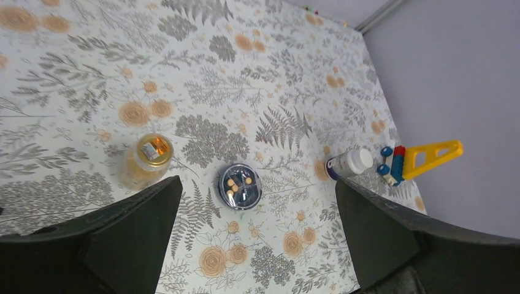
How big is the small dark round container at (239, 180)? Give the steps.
Physical span ≈ 7.2 cm
Opposite edges: (240, 163), (240, 209)
Apparent span = 209 - 163 = 46 px
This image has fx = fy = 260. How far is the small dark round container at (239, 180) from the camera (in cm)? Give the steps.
Distance from the camera = focal length × physical span / apparent span = 260 × 7.2 / 46 = 40.7 cm
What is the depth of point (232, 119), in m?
0.47
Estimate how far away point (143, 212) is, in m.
0.10
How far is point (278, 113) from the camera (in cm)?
53.9
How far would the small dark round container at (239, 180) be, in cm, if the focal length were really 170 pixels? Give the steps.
Distance from the camera = focal length × physical span / apparent span = 170 × 7.2 / 46 = 26.6 cm
